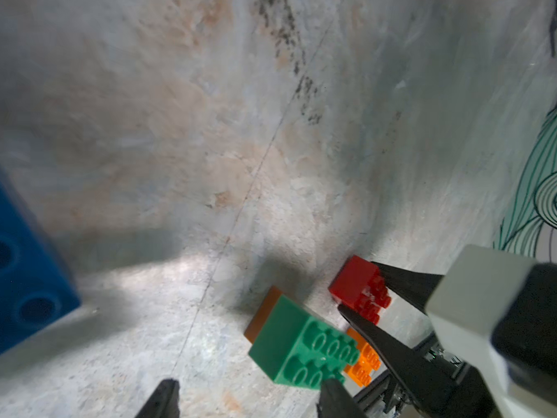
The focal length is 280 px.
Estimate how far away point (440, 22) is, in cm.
18.1
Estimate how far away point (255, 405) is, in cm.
18.7
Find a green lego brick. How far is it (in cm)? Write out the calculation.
Location: (302, 351)
Edges: (283, 383), (323, 321)
Size in the image = √((323 − 283)² + (383 − 321)²) = 74 px
Physical size ≈ 3.2 cm
Distance from the camera = focal length × physical size / size in the image = 280 × 3.2 / 74 = 12.1 cm
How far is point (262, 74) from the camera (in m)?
0.111
